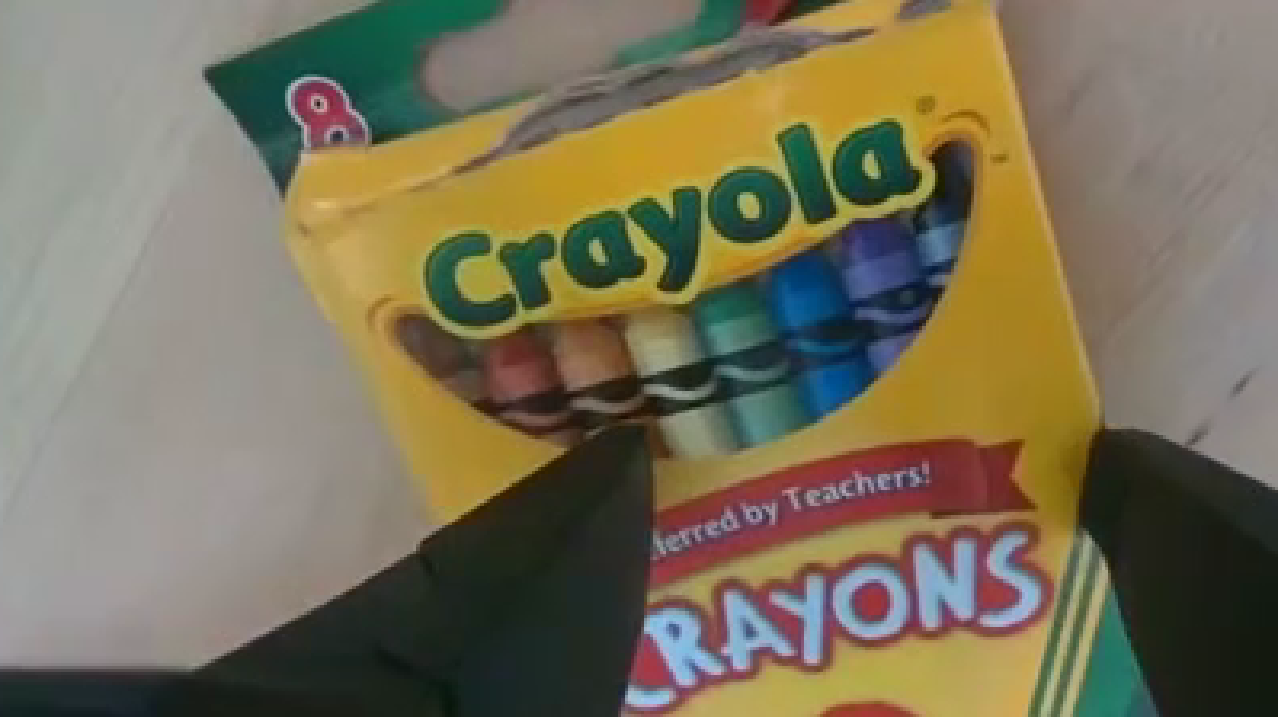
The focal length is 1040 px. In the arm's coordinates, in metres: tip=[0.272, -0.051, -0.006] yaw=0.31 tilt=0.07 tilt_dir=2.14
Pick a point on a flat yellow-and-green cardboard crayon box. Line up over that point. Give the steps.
Flat yellow-and-green cardboard crayon box: at (744, 459)
Spot straight below the gripper: (877, 472)
Gap right in the picture ≈ -0.013 m
Gap up in the picture ≈ 0.005 m
Picture right, in the arm's axes = (cos(yaw), sin(yaw)) = (cos(0.31), sin(0.31)) = (0.952, 0.305)
Picture up, in the arm's axes = (-sin(yaw), cos(yaw)) = (-0.305, 0.952)
Move = gap right × picture right + gap up × picture up = -0.013 × (0.952, 0.305) + 0.005 × (-0.305, 0.952) = (-0.014, 0.001) m
Target = tip + move = (0.272, -0.051) + (-0.014, 0.001) = (0.258, -0.050) m
Length of the move = √((-0.014)² + 0.001²) = 0.014 m
Lined up to begin with (within 0.02 m)? 0.014 < 0.02, so yes
